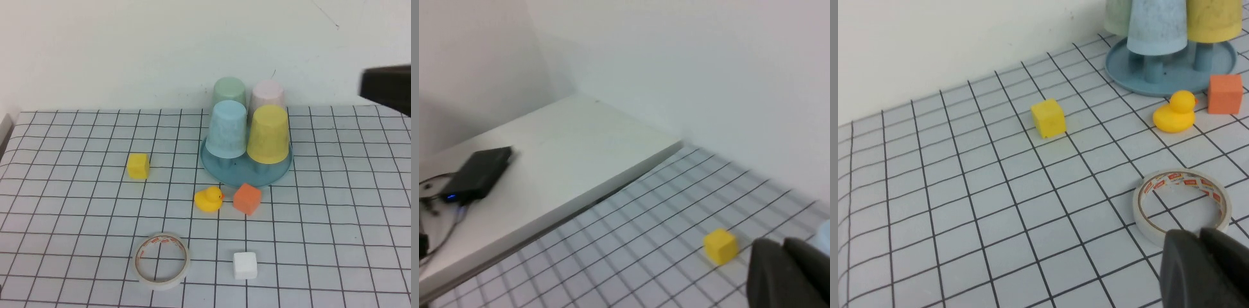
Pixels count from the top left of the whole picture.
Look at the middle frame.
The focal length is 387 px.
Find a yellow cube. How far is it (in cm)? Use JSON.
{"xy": [719, 246], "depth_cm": 58.8}
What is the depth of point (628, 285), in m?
0.61
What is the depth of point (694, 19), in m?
0.74
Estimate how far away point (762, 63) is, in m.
0.65
